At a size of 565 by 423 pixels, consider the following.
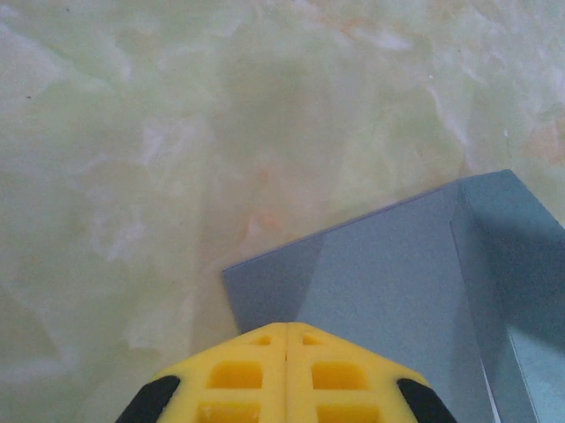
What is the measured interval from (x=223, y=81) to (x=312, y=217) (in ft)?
0.159

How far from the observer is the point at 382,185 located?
0.125 metres

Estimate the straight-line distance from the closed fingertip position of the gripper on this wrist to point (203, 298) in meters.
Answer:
0.023

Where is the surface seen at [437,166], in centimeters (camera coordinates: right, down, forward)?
(6.3, -1.8, 14.0)

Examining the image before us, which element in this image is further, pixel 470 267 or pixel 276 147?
pixel 470 267

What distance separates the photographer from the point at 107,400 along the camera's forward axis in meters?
0.076

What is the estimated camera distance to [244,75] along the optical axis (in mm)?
105

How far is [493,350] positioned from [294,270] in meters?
0.092

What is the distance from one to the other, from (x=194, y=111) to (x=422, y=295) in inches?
3.80

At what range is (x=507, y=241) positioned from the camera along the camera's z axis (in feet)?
0.435

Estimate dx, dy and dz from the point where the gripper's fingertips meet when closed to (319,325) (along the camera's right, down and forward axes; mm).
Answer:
(10, 4, 7)

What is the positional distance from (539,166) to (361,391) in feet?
0.586

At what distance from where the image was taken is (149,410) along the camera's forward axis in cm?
5.5

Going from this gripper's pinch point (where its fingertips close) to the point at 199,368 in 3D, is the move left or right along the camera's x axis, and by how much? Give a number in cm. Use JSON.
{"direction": "left", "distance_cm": 1.7}

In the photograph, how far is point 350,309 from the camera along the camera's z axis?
10.7 centimetres

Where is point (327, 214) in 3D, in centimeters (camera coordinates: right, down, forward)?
(1.4, 0.1, 11.1)

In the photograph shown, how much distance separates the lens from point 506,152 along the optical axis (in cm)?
16.6

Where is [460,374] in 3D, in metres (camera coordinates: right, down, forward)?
(0.064, 0.059, 0.124)

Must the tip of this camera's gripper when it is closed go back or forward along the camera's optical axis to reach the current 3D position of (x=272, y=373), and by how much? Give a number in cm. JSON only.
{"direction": "back", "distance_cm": 2.9}

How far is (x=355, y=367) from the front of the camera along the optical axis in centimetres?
7.0

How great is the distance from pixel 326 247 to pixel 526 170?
13.2cm

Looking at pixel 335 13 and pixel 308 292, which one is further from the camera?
pixel 335 13

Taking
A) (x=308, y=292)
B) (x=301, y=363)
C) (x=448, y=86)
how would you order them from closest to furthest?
(x=301, y=363) < (x=308, y=292) < (x=448, y=86)

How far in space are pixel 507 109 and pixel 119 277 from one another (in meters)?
0.189

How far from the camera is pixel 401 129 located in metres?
0.134

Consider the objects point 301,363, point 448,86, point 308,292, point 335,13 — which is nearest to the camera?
point 301,363
